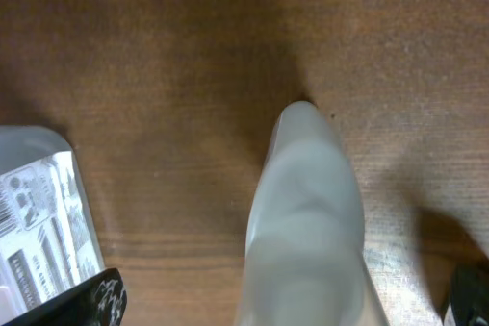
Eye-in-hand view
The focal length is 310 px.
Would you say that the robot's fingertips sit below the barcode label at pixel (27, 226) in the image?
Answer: yes
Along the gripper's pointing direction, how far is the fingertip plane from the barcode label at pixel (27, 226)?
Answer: roughly 1.7 inches
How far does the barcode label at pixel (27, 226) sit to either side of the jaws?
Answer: 4.4 inches to the left
